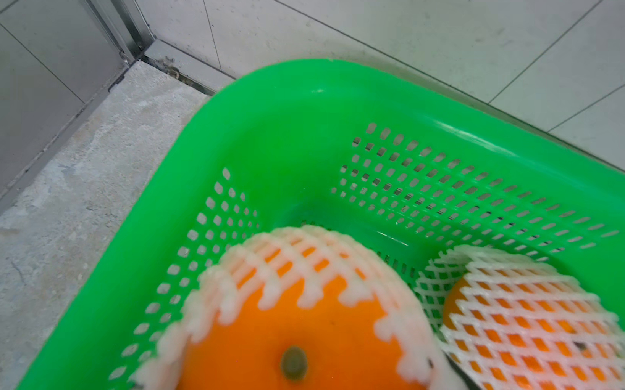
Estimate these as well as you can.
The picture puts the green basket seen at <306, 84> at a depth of 4.5 inches.
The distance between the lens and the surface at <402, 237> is 7.3 inches.
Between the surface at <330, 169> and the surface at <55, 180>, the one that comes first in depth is the surface at <330, 169>.
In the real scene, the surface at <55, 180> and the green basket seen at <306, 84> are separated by 7.9 inches, point to point.
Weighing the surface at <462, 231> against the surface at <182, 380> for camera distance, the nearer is the surface at <182, 380>.
